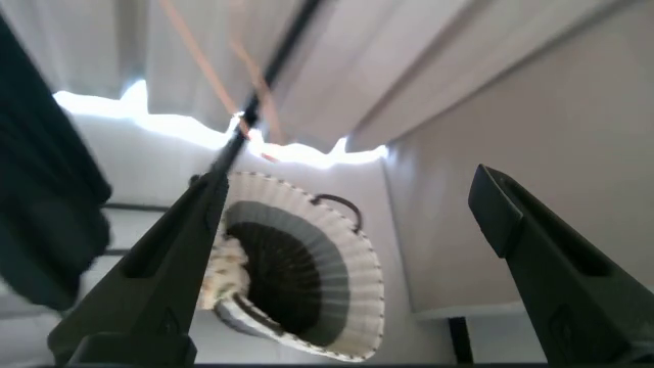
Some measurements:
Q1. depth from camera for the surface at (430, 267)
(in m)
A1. 1.343 meters

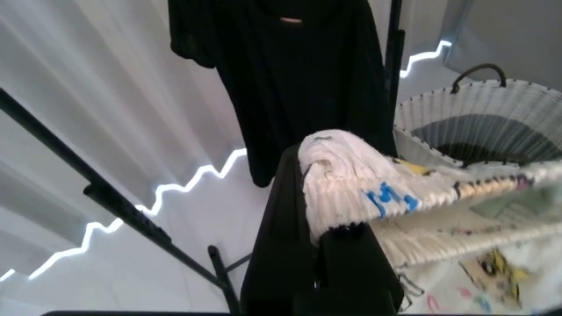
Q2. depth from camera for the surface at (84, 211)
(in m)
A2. 1.084 meters

